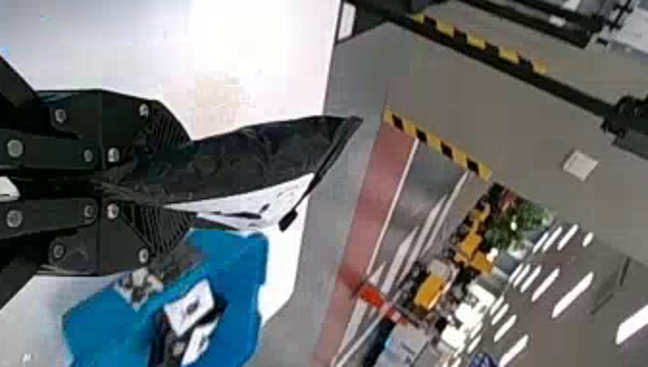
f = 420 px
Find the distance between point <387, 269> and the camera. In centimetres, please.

Roughly 595.8 centimetres.

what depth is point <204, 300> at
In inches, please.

About 20.3 inches.

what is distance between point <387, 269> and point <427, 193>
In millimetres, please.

Roughly 1374 millimetres in a straight line.

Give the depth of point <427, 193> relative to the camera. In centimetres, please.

Point <427, 193> sits about 527.0 centimetres away.

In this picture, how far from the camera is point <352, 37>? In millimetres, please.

2006 millimetres from the camera.

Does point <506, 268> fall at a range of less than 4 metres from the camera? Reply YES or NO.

NO

